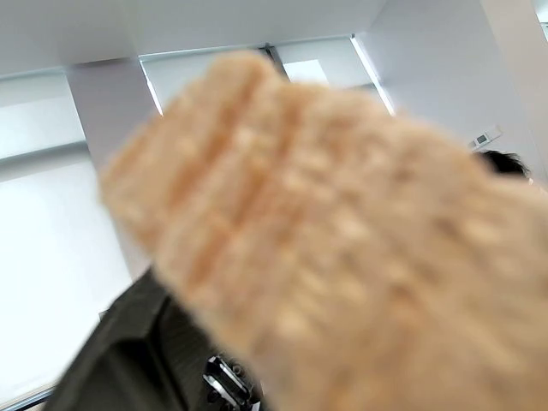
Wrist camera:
<question>What distance separates pixel <117, 384> from the camera? Measure in inches. Format: JSON</question>
<answer>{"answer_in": 2.0}</answer>
<question>Estimate how far from the lens pixel <146, 278> is. Measure in inches. Format: JSON</question>
<answer>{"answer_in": 2.7}</answer>
<question>i need the depth for pixel <111, 377>
Measure in inches. Format: JSON</question>
<answer>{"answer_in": 2.0}</answer>
<question>Not the pixel distance, the real one: how far is pixel <146, 278> from pixel <111, 377>? Measure in inches. Format: JSON</question>
<answer>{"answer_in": 0.9}</answer>
